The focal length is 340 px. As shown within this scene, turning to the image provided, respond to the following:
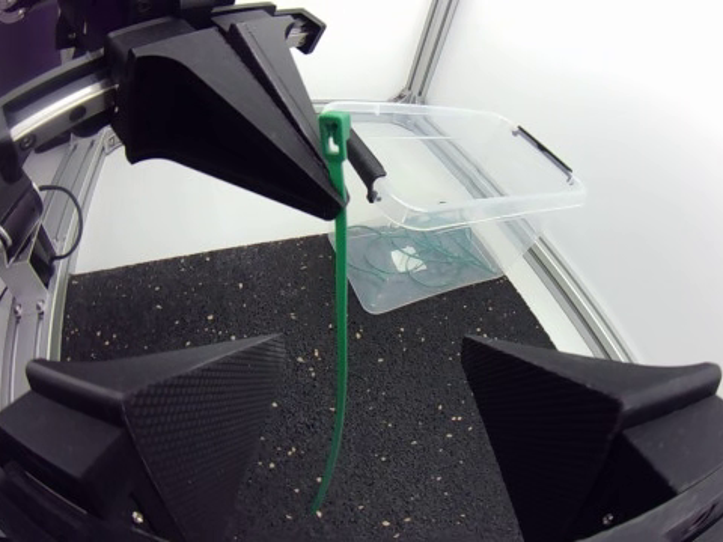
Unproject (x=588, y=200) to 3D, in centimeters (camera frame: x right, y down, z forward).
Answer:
(35.2, -10.6, 44.1)

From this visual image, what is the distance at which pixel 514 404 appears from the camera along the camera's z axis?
2.87 inches

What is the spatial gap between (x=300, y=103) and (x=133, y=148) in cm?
6.2

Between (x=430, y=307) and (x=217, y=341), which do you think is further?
(x=430, y=307)

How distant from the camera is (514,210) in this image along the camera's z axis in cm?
28.1

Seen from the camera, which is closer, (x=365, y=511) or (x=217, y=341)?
(x=365, y=511)

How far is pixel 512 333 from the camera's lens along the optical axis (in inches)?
16.04

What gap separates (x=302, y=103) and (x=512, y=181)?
419mm

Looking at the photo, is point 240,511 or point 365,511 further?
point 365,511

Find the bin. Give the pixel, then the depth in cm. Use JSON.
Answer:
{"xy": [452, 166], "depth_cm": 46.8}

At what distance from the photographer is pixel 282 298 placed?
37.6 centimetres

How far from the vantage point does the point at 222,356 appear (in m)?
0.069

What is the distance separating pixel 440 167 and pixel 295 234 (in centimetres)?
22.2

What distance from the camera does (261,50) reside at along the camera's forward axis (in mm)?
94

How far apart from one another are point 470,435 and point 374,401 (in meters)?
0.107

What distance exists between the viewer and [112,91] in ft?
0.254

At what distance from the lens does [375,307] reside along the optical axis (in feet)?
1.254

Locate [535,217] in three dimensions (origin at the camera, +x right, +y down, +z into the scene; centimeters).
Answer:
(19.9, -6.0, 35.3)
